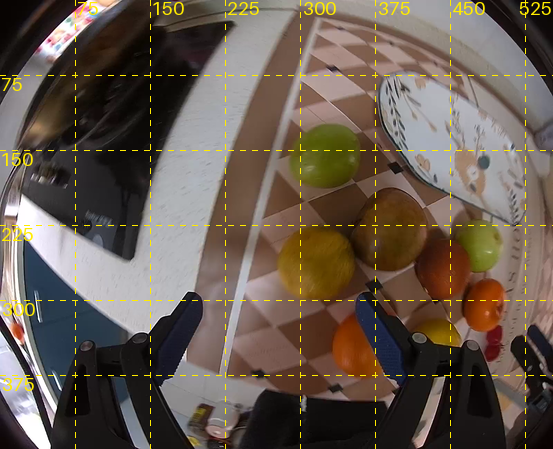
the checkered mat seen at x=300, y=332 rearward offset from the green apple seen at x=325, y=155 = 40 millimeters
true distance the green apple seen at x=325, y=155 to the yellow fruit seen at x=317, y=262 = 69 millimeters
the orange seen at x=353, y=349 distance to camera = 130 millimeters
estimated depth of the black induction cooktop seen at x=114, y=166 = 191 millimeters
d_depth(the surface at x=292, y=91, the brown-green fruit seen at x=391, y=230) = 67 millimeters
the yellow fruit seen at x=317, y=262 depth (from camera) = 131 millimeters
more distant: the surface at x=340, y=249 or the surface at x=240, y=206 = The surface at x=240, y=206
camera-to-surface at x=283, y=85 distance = 184 millimeters
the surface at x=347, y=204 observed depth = 172 millimeters
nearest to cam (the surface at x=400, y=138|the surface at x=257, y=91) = The surface at x=400, y=138
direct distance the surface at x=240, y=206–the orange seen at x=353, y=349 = 146 millimeters
